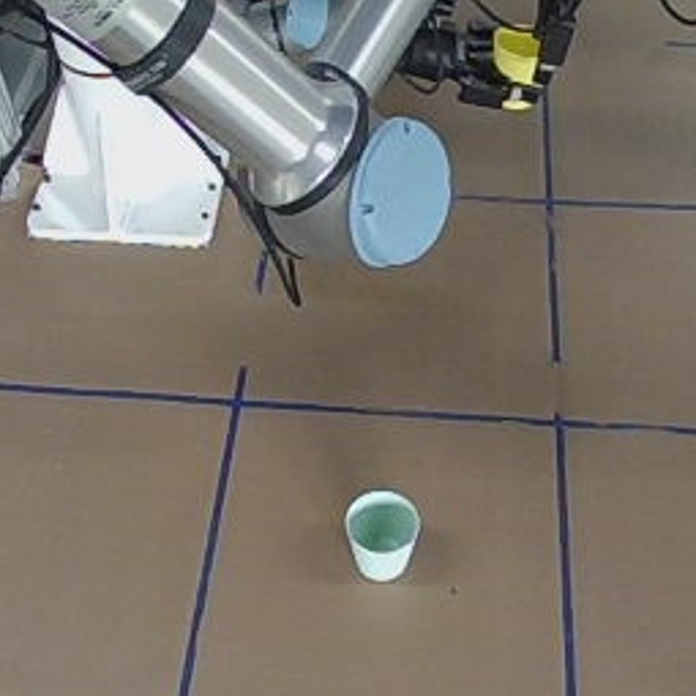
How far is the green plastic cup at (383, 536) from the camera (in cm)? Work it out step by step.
Edges: (383, 489), (383, 582)
True span ≈ 10.2 cm
Span in the image = 582 - 489 = 93 px
Focal length ≈ 1010 px
Distance = focal length * true span / span in the image = 1010 * 10.2 / 93 = 110.8 cm
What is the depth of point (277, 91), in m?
0.75
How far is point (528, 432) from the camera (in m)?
1.23
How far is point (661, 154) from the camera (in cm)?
152.3
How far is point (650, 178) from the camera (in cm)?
149.9
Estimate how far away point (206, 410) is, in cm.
124.6
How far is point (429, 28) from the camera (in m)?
1.24
